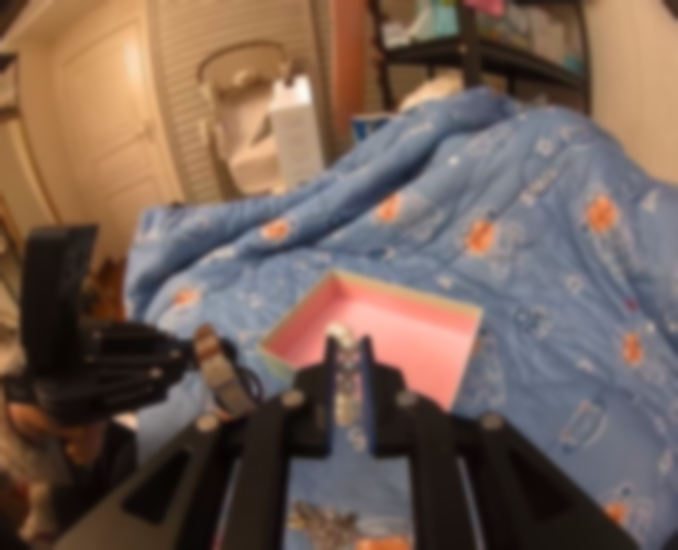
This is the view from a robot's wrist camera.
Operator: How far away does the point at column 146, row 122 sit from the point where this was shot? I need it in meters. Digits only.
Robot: 1.492
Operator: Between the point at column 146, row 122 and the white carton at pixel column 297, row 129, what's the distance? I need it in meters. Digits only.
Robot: 1.799
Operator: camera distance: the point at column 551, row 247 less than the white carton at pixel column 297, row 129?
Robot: yep
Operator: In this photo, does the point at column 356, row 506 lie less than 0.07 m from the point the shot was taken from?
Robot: nope
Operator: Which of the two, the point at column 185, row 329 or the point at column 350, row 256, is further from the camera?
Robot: point at column 350, row 256
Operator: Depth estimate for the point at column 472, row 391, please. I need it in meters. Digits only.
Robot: 0.243
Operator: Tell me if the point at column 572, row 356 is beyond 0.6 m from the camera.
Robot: nope
